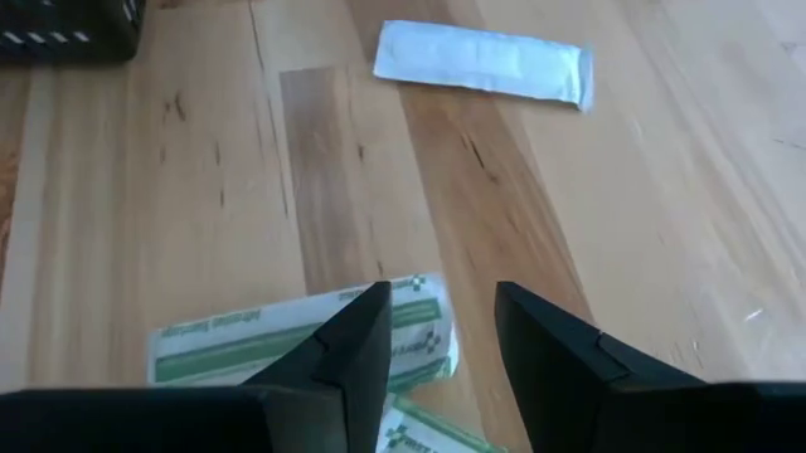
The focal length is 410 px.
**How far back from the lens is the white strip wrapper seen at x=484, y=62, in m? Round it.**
I'd estimate 0.17 meters.

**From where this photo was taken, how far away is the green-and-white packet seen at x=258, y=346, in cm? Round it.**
Depth: 12 centimeters.

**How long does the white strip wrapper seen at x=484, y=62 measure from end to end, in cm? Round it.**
I'd guess 9 centimeters.

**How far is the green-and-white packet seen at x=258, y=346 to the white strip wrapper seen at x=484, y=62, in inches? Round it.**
The distance is about 5 inches.

